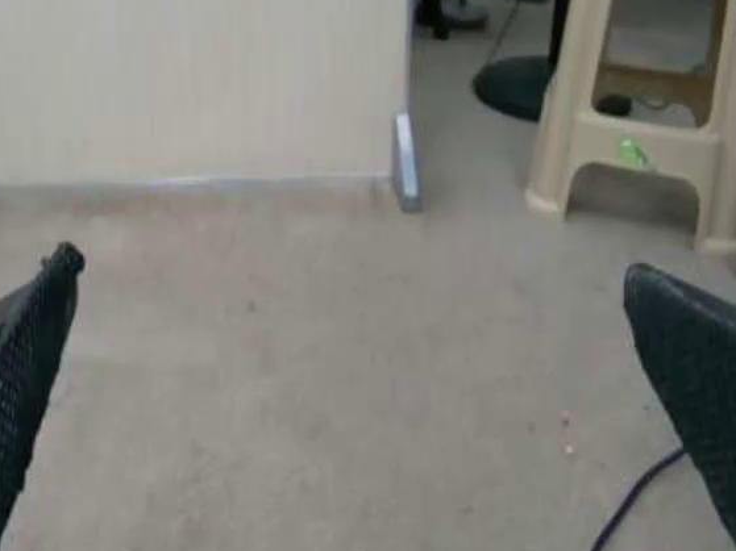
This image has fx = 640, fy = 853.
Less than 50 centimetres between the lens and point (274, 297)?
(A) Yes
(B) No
B
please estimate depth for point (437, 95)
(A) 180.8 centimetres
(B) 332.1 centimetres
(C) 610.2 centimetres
A
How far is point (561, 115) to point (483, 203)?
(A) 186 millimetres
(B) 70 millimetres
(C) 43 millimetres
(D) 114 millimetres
A
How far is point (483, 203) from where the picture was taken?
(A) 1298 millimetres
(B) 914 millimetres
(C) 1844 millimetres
A
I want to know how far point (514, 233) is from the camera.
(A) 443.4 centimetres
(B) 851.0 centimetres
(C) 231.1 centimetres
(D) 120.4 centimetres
D
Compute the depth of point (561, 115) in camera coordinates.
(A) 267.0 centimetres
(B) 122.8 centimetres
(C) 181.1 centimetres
B
